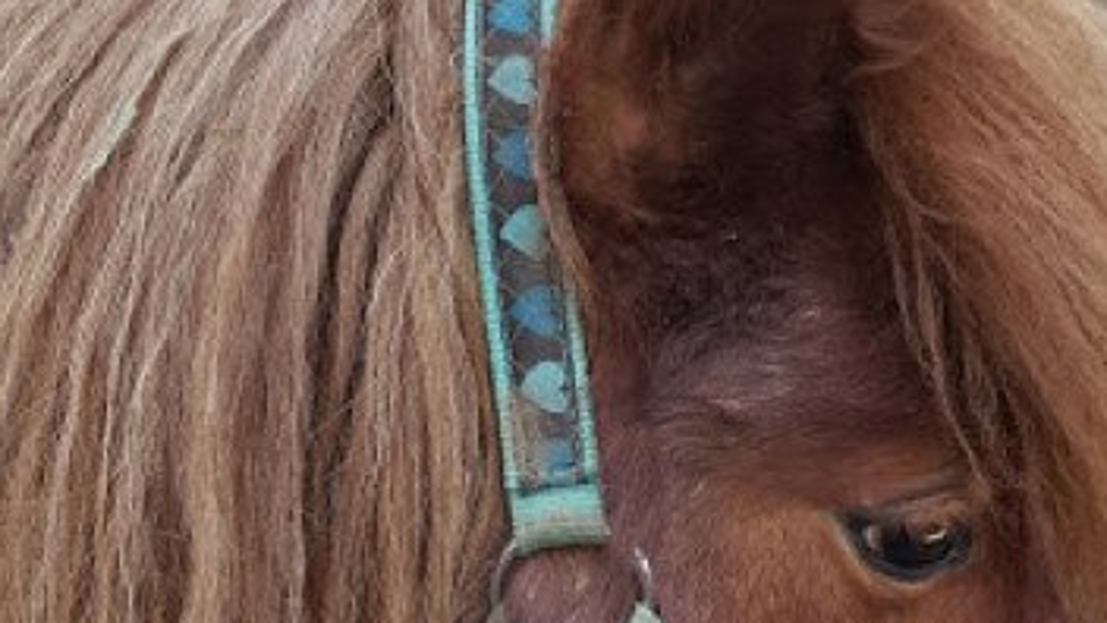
Prompt: Straight-line distance, the surface at (658, 451) to the metal ring on halter near (511, 567)?
Response: Straight line: 5.2 cm.

Prompt: Find out if the surface at (583, 561) is farther than 70 cm from the camera
Response: Yes

Prompt: Need depth of the metal ring on halter near (511, 567) from the camera.
Response: It's roughly 89.0 cm from the lens.

Prompt: What's the distance to the surface at (1017, 224) from the camera position?
Response: Maybe 88.4 cm.

Prompt: depth of the surface at (11, 533)
Response: About 85.8 cm.

Prompt: I need the actual distance from the surface at (11, 533) to the surface at (583, 561), not the on-screen one.
Response: approx 15.5 cm

